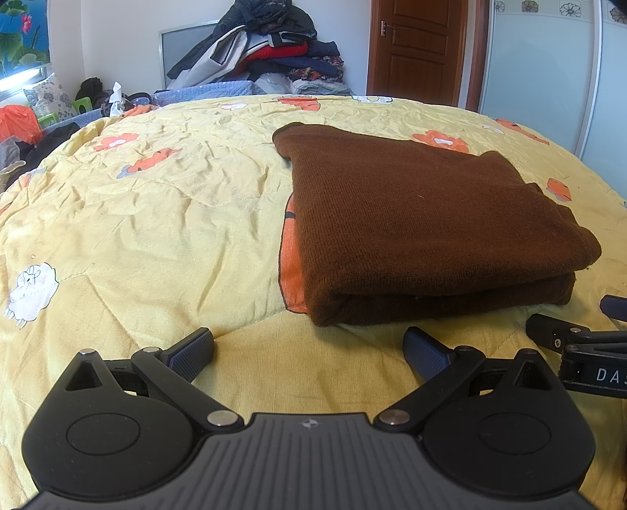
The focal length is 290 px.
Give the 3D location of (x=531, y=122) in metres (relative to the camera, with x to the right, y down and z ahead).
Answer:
(0.984, -0.625, 0.925)

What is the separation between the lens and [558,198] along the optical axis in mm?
301

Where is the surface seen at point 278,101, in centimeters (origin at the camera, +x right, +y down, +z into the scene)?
(-7.6, -37.8, 61.5)

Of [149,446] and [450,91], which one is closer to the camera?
[149,446]

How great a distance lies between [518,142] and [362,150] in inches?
19.52

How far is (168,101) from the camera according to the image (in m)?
0.85

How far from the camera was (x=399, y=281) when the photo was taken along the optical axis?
0.445 feet

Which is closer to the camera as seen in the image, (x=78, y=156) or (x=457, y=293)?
(x=457, y=293)

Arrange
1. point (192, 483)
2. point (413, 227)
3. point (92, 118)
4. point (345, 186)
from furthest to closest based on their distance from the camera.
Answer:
1. point (92, 118)
2. point (345, 186)
3. point (413, 227)
4. point (192, 483)

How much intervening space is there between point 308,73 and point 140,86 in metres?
1.52

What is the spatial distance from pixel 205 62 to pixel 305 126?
166.4 cm

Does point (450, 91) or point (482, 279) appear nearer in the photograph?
point (482, 279)

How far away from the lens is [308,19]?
64.15 inches

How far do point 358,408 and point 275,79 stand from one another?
2105 mm

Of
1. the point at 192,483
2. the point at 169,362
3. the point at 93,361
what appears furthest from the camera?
the point at 169,362

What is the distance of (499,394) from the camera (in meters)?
0.06

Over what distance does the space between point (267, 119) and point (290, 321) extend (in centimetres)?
43.0

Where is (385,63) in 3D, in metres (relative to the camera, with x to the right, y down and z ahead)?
(0.629, -1.699, 2.044)

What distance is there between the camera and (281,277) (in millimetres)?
185

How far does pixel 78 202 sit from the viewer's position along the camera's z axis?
0.863 feet

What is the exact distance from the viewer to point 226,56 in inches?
58.14

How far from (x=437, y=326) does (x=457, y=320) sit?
0.01 m

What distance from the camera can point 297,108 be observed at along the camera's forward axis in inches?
21.35
